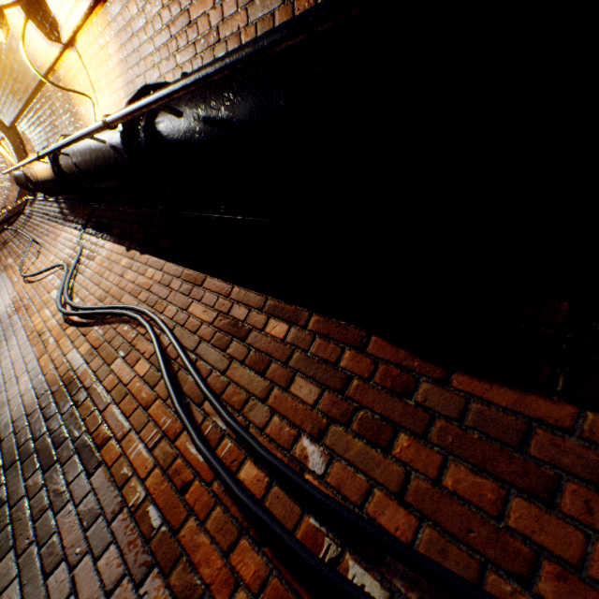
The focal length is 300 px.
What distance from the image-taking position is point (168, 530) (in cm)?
113

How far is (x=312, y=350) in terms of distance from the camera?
1.32 metres

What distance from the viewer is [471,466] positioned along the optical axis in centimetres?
85

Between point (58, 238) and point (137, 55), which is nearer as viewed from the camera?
point (137, 55)

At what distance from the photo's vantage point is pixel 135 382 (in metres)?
1.77

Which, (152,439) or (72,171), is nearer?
(152,439)

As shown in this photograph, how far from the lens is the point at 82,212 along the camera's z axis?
4508 millimetres

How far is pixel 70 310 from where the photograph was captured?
286 cm

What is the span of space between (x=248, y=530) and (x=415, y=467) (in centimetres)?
60

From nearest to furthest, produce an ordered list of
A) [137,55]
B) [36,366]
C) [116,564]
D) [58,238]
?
[116,564], [36,366], [137,55], [58,238]

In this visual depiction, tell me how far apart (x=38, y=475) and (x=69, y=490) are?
313mm

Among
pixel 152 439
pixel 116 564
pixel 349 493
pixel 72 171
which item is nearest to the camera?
pixel 349 493

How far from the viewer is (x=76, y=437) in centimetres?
168

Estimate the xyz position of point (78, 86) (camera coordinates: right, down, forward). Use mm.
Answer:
(-2946, -2834, 3986)

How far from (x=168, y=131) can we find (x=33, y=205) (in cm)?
976

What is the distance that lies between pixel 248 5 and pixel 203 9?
19.0 inches

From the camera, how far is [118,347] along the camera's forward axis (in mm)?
2088

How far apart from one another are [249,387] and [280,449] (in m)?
0.33

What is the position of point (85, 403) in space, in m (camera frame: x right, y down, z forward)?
(-1.31, 0.64, 1.84)

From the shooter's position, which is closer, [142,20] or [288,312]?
[288,312]

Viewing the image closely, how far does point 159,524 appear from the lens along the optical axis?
3.81 ft

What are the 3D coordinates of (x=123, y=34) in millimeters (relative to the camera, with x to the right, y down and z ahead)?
(-1637, -2462, 2779)

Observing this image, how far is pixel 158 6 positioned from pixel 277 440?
3186 mm
